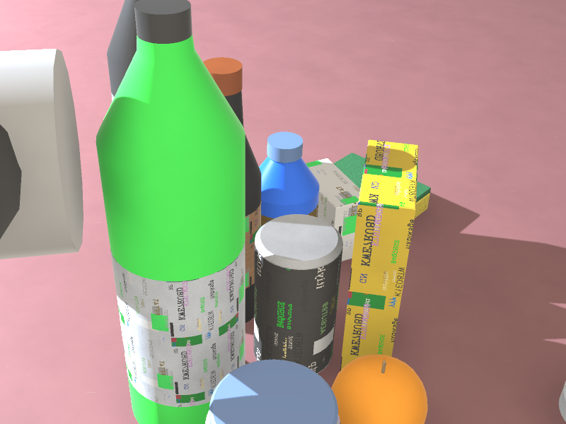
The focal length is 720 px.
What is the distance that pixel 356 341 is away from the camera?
1.800 ft

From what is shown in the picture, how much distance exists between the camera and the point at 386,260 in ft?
1.641

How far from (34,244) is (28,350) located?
27.5cm

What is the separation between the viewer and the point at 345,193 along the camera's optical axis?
681 millimetres

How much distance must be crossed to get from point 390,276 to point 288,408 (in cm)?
12.6

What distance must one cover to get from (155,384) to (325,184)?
279mm

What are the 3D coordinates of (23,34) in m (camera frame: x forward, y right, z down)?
(1.165, -0.422, -0.289)

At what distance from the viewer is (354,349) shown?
0.554m

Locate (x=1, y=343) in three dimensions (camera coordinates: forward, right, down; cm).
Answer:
(60.1, -23.6, 11.0)

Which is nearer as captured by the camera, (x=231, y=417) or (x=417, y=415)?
(x=231, y=417)

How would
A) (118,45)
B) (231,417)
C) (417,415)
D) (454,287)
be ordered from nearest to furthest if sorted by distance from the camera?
(231,417) < (417,415) < (118,45) < (454,287)

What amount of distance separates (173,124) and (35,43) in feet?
2.776

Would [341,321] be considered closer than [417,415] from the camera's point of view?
No

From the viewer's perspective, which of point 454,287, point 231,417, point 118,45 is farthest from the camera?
point 454,287

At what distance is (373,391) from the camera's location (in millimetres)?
490

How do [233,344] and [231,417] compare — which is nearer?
[231,417]

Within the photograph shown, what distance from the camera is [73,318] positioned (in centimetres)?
62.8

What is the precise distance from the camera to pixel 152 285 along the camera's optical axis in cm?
43.9

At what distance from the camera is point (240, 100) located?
527 millimetres

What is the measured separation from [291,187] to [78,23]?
76.5 cm

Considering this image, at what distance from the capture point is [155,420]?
0.516 metres

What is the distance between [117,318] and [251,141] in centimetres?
34.0

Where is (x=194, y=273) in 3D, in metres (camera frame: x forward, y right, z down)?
(0.435, -0.054, 0.037)
